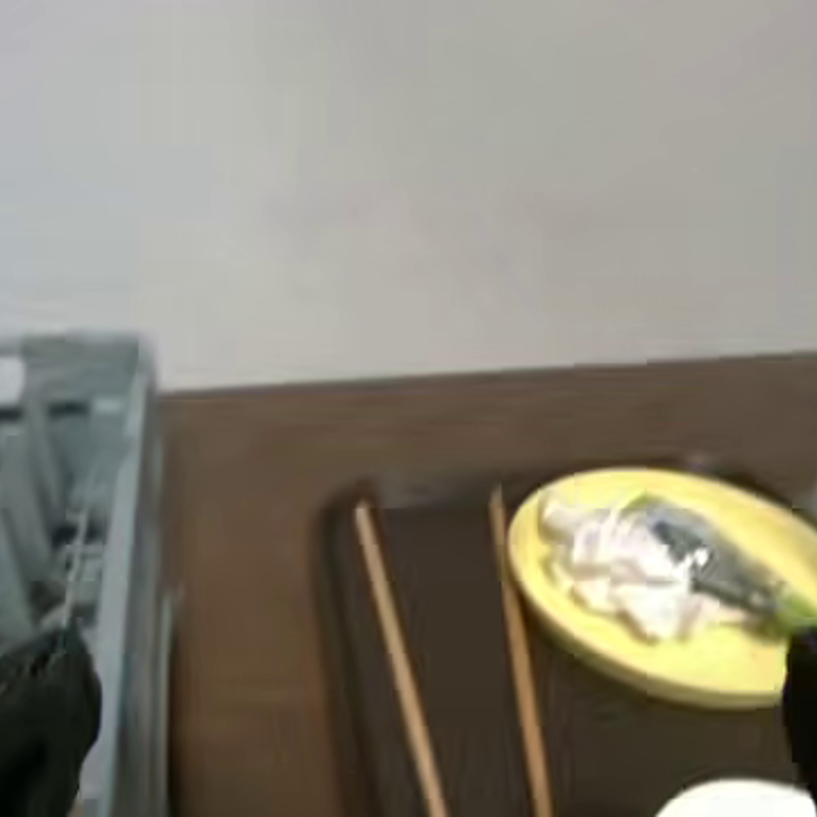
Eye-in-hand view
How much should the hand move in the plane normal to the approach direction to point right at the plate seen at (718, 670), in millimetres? 134 mm right / 191 mm down
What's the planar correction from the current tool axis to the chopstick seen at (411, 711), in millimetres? 9 mm left / 185 mm down
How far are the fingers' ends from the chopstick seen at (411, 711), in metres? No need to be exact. 0.24 m
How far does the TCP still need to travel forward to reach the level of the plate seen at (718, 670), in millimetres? 186 mm
